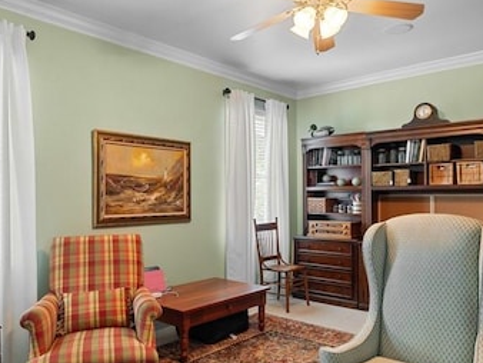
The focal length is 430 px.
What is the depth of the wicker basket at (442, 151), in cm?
445.1
